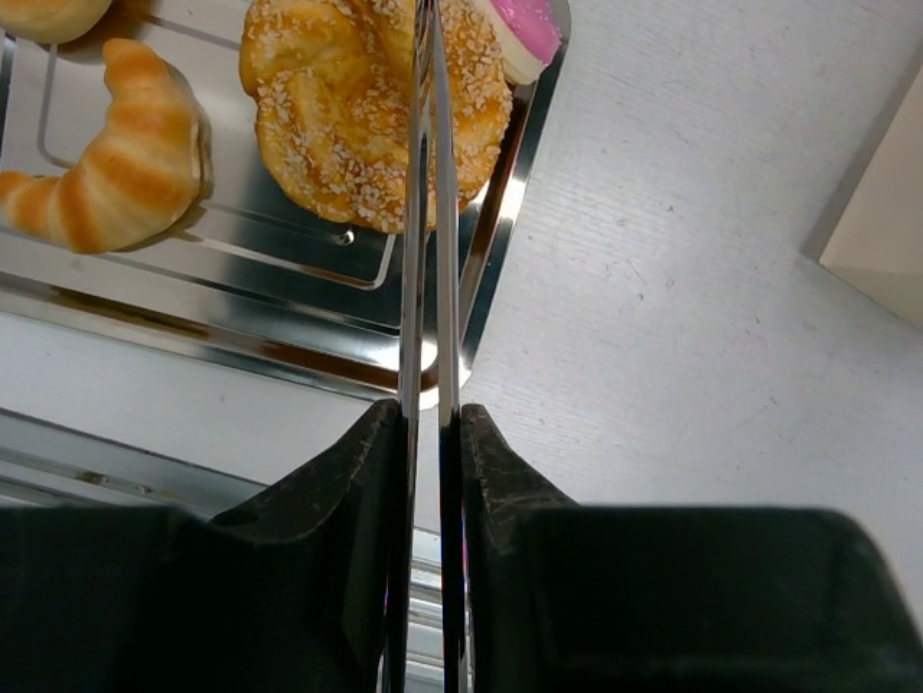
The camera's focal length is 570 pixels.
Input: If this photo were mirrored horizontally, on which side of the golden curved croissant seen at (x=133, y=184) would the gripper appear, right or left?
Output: left
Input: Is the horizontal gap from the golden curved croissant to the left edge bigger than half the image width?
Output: no
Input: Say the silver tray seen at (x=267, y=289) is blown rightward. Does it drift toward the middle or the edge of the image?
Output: the middle
